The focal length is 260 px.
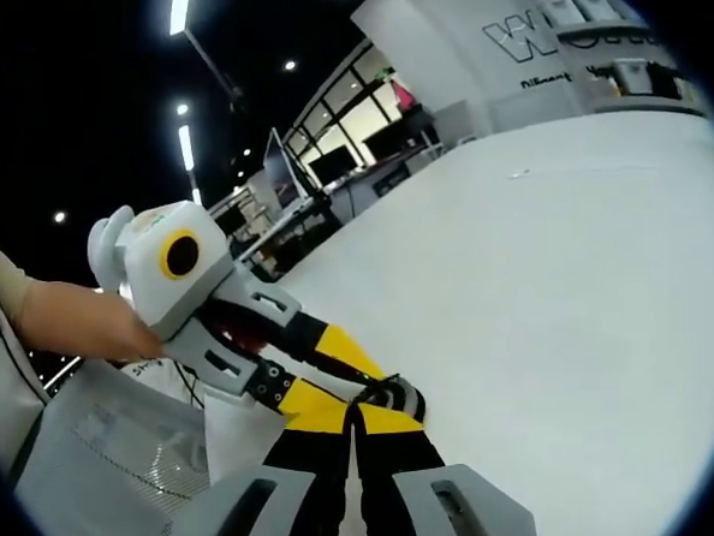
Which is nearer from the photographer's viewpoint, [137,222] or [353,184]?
[137,222]

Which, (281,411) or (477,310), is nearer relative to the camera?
(281,411)

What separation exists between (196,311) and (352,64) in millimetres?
3736

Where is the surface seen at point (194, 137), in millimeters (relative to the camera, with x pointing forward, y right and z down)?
(2421, -2040, -1676)

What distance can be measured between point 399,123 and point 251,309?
301.7 cm

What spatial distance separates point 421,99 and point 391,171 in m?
0.815

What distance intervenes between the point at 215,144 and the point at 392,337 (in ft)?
12.767

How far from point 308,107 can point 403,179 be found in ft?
8.550

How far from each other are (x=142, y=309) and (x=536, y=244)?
0.299 metres

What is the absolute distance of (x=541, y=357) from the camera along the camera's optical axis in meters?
0.112

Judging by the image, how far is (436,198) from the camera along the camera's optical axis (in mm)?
464

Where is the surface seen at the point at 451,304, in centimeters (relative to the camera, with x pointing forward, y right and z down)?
(20.0, 7.9, 3.0)

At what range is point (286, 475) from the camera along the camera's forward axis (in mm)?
46

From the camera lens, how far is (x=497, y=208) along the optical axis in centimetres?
29.5

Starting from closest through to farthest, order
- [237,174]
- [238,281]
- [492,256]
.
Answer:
[238,281] → [492,256] → [237,174]

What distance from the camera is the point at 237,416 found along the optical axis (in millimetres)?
217

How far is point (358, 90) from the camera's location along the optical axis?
289.4cm

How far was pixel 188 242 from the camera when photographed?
118 mm

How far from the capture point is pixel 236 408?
23.1cm

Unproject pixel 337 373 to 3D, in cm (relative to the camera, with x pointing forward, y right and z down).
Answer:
(14.8, -1.2, 6.5)

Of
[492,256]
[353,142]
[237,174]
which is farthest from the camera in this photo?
[237,174]

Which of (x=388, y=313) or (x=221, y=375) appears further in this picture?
(x=388, y=313)

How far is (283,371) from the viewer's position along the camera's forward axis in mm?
127
